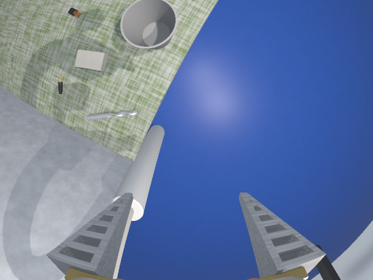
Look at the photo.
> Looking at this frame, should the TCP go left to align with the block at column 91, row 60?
Yes.
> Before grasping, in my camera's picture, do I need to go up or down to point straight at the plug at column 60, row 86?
Move the hand up.
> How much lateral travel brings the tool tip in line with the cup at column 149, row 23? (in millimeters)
I'd say 68 millimetres to the left.
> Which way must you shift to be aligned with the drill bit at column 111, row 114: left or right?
The drill bit at column 111, row 114? left.
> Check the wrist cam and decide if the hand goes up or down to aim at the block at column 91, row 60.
Camera frame says up.
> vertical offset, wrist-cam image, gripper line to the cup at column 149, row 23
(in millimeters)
Offset is 167 millimetres up.
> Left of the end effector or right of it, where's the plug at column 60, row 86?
My answer: left.
